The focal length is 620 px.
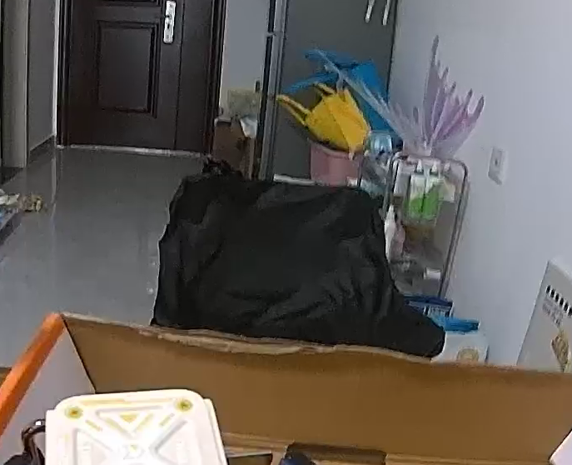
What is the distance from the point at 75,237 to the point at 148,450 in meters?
2.69

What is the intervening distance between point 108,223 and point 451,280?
169.0 cm

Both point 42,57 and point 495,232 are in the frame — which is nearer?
point 495,232

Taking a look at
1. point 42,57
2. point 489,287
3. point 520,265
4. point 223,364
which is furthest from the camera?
point 42,57

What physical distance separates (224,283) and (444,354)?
0.61 metres

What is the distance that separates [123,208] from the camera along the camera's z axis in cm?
309.6

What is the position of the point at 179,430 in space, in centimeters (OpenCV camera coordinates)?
(-2.4, 4.5, 13.5)

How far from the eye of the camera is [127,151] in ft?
14.20

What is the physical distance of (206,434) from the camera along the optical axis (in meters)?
0.14

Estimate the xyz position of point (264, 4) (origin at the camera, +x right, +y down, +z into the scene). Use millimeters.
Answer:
(-100, -1617, 4232)

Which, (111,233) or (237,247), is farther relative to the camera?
(111,233)

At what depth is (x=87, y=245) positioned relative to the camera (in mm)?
2571

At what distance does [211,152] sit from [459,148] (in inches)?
101.84

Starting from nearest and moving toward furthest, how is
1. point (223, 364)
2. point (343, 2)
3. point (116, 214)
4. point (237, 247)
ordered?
point (223, 364) < point (237, 247) < point (343, 2) < point (116, 214)

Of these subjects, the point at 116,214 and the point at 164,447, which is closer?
the point at 164,447

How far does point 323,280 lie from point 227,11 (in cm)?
335.1

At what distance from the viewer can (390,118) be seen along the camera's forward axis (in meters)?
2.13

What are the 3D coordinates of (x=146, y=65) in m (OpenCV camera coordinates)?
(-0.953, -1.206, 4.263)

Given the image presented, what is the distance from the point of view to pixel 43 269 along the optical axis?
2.28m

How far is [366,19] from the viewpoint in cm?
269.3

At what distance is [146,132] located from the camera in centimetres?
440.3

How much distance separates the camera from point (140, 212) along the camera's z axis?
3088mm

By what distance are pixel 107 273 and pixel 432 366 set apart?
2166 millimetres
